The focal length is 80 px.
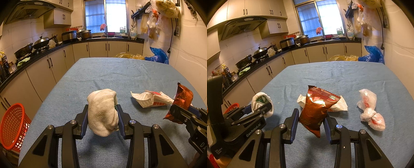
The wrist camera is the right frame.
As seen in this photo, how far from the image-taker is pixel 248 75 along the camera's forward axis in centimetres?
77.2

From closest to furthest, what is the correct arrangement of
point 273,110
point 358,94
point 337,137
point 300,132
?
1. point 337,137
2. point 300,132
3. point 273,110
4. point 358,94

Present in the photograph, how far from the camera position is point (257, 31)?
1.223m

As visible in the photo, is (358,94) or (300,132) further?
(358,94)

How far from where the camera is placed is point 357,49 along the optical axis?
1.203 meters

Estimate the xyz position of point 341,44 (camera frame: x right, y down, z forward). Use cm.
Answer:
(55.5, -71.8, 125.8)

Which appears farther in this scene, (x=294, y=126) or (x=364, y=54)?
(x=364, y=54)

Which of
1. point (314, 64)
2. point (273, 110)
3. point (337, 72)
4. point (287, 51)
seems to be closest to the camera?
point (273, 110)

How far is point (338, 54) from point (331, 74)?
1226 mm

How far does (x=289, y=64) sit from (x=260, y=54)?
637 mm

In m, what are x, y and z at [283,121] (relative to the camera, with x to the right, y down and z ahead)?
(-0.071, 0.098, 0.187)

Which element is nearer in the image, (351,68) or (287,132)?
(287,132)

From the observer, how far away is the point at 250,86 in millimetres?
803

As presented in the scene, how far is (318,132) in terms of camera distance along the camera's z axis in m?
0.101

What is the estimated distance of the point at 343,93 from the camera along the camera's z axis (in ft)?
0.765

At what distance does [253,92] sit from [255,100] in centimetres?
91.9

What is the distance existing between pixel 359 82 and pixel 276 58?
131.4cm

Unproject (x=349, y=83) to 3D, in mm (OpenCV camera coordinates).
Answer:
(142, -2, 268)

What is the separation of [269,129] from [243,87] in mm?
860

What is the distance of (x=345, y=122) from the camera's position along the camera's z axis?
15.3cm

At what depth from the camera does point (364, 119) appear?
13.1 centimetres

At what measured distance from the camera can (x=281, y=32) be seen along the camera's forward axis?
1.603 m

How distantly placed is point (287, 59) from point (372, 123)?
5.336 feet
